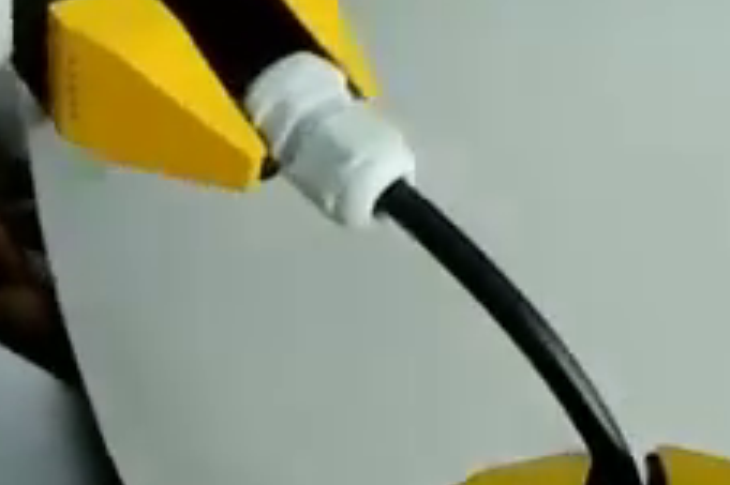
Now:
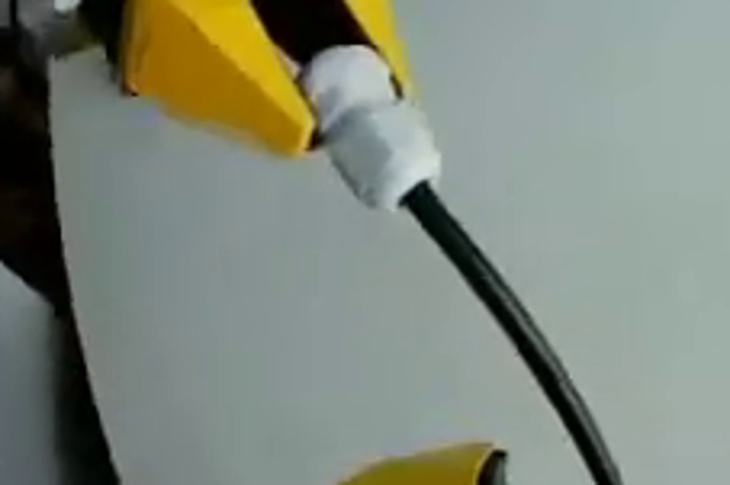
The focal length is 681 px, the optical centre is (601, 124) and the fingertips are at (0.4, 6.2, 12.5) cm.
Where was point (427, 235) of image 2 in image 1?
[410, 236]
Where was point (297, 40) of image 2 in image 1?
[239, 59]
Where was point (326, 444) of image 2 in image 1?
[356, 471]
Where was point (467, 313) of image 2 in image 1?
[462, 308]
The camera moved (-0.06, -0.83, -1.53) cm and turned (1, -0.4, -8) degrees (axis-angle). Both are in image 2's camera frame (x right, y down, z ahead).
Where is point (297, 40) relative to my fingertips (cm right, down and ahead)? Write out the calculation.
In image 1: (239, 59)
Lens distortion: too large to triangulate
Depth ≈ 14.5 cm
Right of the camera ≈ -7.0 cm
Down from the camera ≈ -1.9 cm
From the fingertips = (right, down, depth) - fingertips = (-7.0, -1.9, 14.5) - (0.4, 6.2, 12.5) = (-7.4, -8.1, 2.0) cm
Between the fingers? no
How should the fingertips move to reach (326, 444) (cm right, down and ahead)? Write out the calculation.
In image 1: (356, 471)
Lens distortion: too large to triangulate
Depth ≈ 27.2 cm
Right of the camera ≈ -12.7 cm
Down from the camera ≈ 14.9 cm
From the fingertips = (right, down, depth) - fingertips = (-12.7, 14.9, 27.2) - (0.4, 6.2, 12.5) = (-13.1, 8.7, 14.7) cm
Between the fingers? no
